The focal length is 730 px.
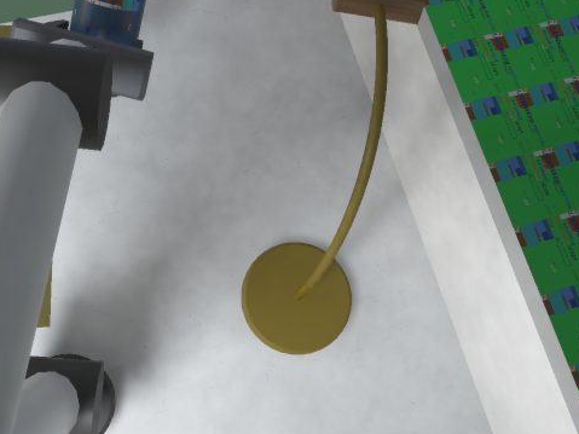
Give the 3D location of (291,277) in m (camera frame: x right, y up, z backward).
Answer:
(0.003, -0.082, -1.007)

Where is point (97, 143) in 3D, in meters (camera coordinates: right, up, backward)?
(-0.169, 0.065, -0.632)

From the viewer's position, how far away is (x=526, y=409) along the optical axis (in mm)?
909

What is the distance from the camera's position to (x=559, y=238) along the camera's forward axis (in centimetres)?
204.7

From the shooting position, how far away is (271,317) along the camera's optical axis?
988mm

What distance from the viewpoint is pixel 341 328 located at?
3.286 ft

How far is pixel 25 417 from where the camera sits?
0.54 metres

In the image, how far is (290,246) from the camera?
1.02m

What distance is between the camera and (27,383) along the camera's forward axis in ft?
2.19

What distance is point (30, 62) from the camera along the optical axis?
23.69 inches

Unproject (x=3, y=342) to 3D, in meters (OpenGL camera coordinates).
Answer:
(-0.169, -0.074, -0.429)

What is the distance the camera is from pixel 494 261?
2.905 feet
